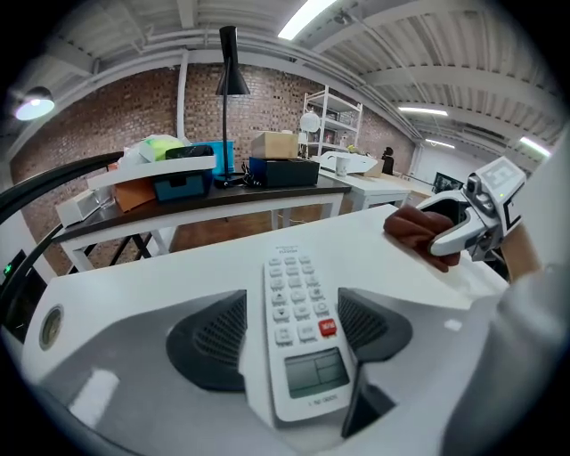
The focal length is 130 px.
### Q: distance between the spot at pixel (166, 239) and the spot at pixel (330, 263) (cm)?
approx. 162.5 cm

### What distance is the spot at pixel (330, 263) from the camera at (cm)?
approx. 15.0 cm

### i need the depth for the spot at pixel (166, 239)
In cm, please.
approx. 111.4 cm

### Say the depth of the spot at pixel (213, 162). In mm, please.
approx. 296 mm

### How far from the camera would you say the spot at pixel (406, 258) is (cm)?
approx. 15.9 cm

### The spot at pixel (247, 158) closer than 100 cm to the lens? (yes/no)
no

